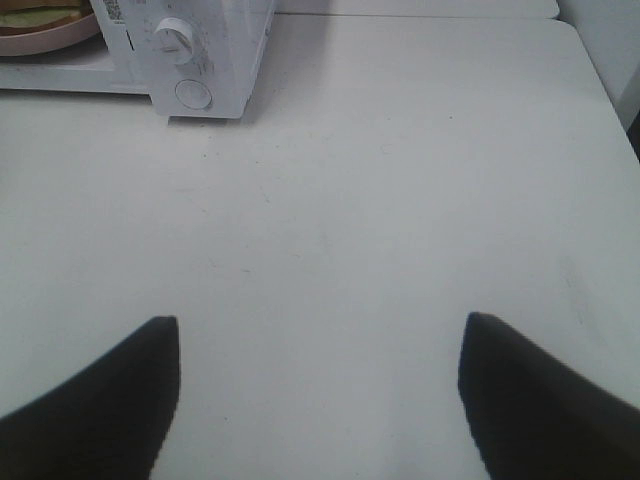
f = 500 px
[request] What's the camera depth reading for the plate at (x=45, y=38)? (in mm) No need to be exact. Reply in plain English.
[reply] The plate at (x=45, y=38) has a depth from the camera of 517 mm.
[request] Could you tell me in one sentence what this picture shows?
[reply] A mostly bare white surface seen from above, with the dark tips of a gripper at the bottom and, at the top left, part of a grey device with a knob next to a round pinkish-brown dish holding something tan and green.
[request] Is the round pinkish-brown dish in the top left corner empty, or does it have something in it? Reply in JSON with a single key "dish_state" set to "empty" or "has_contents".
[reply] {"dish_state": "has_contents"}
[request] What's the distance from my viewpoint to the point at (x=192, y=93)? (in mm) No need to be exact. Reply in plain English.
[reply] The camera is separated from the point at (x=192, y=93) by 506 mm.
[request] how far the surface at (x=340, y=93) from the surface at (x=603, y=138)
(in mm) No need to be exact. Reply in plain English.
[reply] The surface at (x=340, y=93) and the surface at (x=603, y=138) are 286 mm apart.
